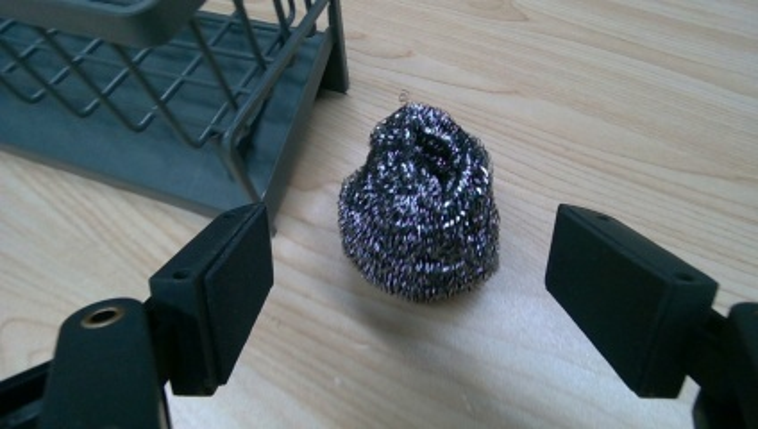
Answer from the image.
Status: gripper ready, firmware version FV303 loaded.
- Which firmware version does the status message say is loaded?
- The loaded firmware version is FV303.
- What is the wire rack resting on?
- A light wooden surface
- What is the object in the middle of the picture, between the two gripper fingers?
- A steel wool scourer
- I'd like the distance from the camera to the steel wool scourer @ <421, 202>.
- 126 millimeters
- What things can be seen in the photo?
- Metal scourer, dark wire rack, wooden surface, gripper fingers
